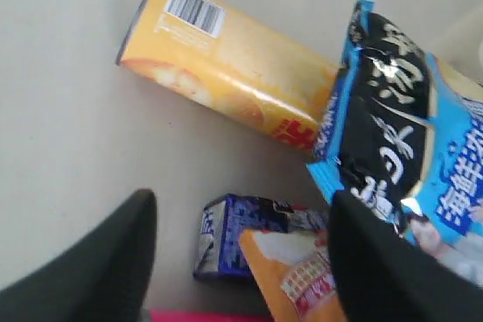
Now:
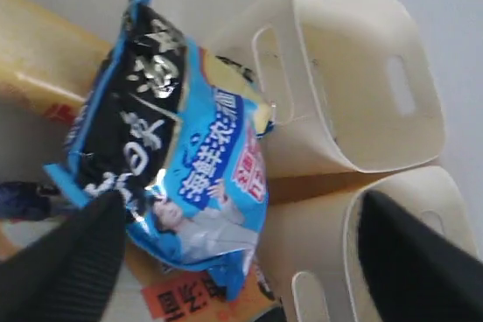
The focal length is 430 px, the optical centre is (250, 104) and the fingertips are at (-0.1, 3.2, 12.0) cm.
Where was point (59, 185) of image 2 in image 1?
[321, 187]
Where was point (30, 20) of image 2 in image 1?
[264, 39]
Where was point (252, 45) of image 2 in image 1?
[479, 55]
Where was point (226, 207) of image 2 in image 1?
out of view
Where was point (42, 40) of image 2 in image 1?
[274, 56]
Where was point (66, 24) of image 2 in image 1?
[292, 43]
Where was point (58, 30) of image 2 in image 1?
[286, 46]
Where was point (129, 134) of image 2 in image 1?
[383, 138]
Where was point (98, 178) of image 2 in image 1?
[359, 182]
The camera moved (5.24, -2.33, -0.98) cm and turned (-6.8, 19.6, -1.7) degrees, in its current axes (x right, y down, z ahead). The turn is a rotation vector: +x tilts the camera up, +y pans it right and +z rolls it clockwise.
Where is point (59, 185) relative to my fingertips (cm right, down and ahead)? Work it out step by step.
Same point in image 1: (321, 187)
Lens distortion: small
Without the rotation = (321, 187) rotated by (6.8, -19.6, 1.7) degrees = (171, 135)
Parallax in x = 171 - 59 = 112 px
Pixels from centre = 171 - 250 = -79 px
Depth = (focal length * move right - pixels from centre * move ahead) / parallax = (430 * 5.24 - (-79) * (-0.98)) / 112 = (2253.2 - 77.42) / 112 = 2175.78 / 112 = 19.4 cm
Right of the camera = (x - centre x) * depth / focal length = (59 - 250) * 19.4 / 430 = -8.6 cm
Down from the camera = (y - centre y) * depth / focal length = (185 - 104) * 19.4 / 430 = 3.7 cm
From the fingertips = (right, down, depth) - fingertips = (-8.6, 3.7, 19.4) - (-0.1, 3.2, 12.0) = (-8.5, 0.5, 7.4) cm
Would closing now pinch that exact spot? no
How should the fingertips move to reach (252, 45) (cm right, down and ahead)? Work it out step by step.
Same point in image 1: (479, 55)
Lens distortion: small
Without the rotation = (479, 55) rotated by (6.8, -19.6, 1.7) degrees = (318, 14)
Parallax in x = 318 - 252 = 66 px
Pixels from centre = 318 - 250 = 68 px
Depth = (focal length * move right - pixels from centre * move ahead) / parallax = (430 * 5.24 - 68 * (-0.98)) / 66 = (2253.2 - (-66.64)) / 66 = 2319.84 / 66 = 35.1 cm
Right of the camera = (x - centre x) * depth / focal length = (252 - 250) * 35.1 / 430 = 0.2 cm
Down from the camera = (y - centre y) * depth / focal length = (45 - 104) * 35.1 / 430 = -4.8 cm
From the fingertips = (right, down, depth) - fingertips = (0.2, -4.8, 35.1) - (-0.1, 3.2, 12.0) = (0.3, -8.0, 23.1) cm
Would closing now pinch that exact spot? no
